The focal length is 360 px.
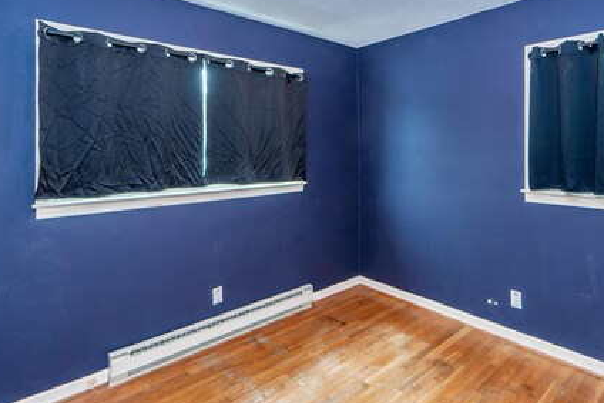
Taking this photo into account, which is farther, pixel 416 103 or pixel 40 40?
pixel 416 103

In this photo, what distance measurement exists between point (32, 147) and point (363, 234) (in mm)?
2731

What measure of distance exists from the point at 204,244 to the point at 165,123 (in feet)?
2.96

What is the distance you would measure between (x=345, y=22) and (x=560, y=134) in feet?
6.06

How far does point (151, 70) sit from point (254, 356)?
202 centimetres

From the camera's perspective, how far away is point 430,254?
3.10m

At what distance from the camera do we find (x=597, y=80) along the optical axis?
6.36 ft

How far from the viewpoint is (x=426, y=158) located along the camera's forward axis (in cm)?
305

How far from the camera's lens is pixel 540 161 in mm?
2274

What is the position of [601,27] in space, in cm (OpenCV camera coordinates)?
(184, -107, 193)

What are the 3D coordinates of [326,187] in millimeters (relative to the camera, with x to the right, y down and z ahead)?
(265, -149, 3472)

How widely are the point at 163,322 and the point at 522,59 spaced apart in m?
3.10

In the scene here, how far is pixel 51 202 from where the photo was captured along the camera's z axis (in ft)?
7.25

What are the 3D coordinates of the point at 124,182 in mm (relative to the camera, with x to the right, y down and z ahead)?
(-1081, -127, 2395)

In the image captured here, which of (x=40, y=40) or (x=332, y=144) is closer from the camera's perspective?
(x=40, y=40)

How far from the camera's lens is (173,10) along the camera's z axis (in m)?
2.51

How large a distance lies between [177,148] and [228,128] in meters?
0.40

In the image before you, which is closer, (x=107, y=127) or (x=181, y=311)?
(x=107, y=127)

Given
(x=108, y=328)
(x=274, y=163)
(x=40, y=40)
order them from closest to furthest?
(x=40, y=40)
(x=108, y=328)
(x=274, y=163)

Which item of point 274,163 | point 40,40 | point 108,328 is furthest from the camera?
point 274,163

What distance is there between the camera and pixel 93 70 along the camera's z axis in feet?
7.28

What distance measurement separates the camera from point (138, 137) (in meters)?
2.42

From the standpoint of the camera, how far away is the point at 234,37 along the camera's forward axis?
2.78 m
